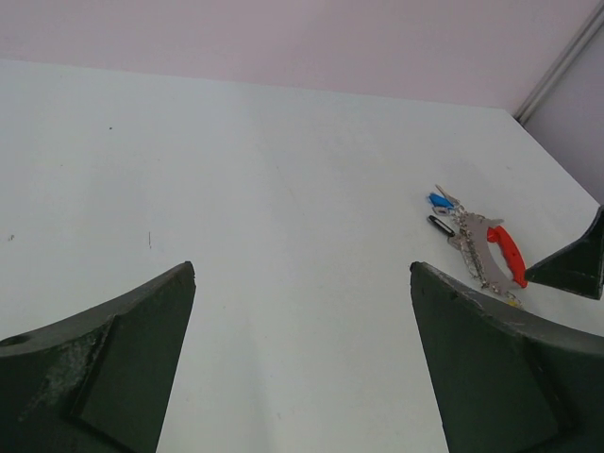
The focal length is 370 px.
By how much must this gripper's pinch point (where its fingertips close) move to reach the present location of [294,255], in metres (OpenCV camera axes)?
(-0.011, 0.015, 0.323)

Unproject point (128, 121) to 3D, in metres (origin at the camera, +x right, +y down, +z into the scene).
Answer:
(-0.270, -0.165, 0.560)

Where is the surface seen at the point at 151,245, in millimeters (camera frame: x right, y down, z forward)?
(-179, 19, 427)

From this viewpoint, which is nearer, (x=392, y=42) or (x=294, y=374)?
(x=294, y=374)

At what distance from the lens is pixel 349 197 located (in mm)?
573

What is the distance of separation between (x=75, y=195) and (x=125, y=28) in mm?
328

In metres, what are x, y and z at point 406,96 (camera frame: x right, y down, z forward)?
(0.232, -0.304, 0.843)

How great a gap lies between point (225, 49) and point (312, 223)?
0.382 metres

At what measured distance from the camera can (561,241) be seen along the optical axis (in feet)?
2.087

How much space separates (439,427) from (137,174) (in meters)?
0.472

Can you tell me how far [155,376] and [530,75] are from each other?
1069 millimetres

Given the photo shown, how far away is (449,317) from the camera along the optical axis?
11.1 centimetres

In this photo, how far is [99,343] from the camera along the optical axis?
0.268 feet

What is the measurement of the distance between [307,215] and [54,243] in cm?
30.6

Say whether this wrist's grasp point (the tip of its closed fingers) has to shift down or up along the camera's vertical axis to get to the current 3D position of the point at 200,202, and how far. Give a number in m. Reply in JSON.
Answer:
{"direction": "up", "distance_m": 0.053}

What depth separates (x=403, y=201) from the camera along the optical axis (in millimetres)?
601

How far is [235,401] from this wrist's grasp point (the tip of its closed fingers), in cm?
24.8

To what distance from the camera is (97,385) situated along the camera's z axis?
81 mm

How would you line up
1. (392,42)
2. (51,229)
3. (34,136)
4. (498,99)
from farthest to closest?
1. (498,99)
2. (392,42)
3. (34,136)
4. (51,229)

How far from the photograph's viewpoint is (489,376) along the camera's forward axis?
0.088 metres

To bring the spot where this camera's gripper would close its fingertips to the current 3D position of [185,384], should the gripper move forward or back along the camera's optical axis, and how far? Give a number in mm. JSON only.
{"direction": "forward", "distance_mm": 191}

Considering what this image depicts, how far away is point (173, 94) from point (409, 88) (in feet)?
1.670

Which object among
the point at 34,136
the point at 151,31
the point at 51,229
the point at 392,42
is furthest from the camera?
the point at 392,42

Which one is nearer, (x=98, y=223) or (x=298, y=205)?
(x=98, y=223)

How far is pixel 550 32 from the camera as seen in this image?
2.656ft

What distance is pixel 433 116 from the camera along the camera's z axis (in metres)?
0.824

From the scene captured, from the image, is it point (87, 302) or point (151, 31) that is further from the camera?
point (151, 31)
